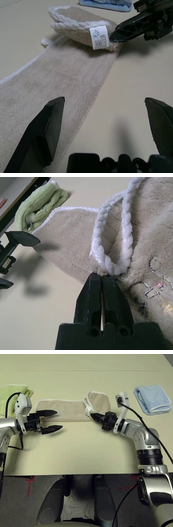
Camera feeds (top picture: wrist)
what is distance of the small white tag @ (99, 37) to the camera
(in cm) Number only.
23
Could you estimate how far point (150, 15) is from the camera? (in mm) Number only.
227
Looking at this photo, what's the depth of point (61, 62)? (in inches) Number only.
10
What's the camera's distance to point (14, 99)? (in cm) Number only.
19
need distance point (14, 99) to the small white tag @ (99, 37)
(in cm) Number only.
16
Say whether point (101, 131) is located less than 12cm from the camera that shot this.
No
